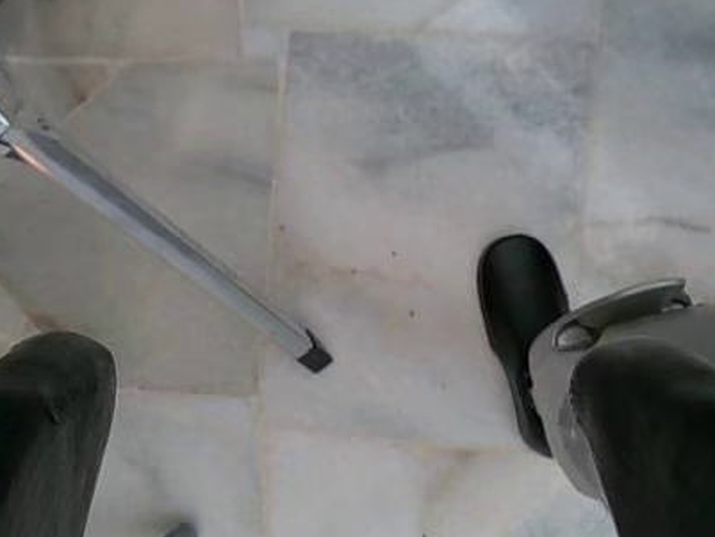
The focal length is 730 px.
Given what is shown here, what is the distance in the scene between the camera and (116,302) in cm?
65.2

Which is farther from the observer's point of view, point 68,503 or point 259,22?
point 259,22

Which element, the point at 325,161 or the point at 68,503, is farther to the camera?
the point at 325,161

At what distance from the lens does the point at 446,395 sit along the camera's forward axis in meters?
0.630

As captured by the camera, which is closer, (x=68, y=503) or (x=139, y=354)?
(x=68, y=503)

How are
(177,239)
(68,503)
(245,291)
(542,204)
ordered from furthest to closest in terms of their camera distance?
(542,204)
(245,291)
(177,239)
(68,503)

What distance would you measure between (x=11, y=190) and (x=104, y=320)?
0.151 m

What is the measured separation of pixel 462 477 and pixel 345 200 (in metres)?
0.262

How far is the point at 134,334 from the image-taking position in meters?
0.650

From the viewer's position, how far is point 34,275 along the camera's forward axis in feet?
2.162

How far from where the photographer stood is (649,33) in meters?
0.619

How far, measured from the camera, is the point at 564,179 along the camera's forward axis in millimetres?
625

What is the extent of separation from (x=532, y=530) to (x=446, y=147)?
1.114 feet

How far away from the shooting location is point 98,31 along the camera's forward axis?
0.647 m

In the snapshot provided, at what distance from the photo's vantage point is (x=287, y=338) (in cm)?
59.3

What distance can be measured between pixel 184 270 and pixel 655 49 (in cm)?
42.0

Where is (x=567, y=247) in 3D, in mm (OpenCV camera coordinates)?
(175, -17, 625)

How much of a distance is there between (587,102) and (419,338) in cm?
23.8

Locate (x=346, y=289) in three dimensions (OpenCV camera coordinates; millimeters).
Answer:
(-10, 20, 636)

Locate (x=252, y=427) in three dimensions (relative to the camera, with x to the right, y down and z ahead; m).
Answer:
(-0.095, 0.144, 0.641)

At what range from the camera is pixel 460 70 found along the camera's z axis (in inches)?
24.76

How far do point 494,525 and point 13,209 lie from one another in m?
0.525

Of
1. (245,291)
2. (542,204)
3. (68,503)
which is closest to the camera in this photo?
(68,503)
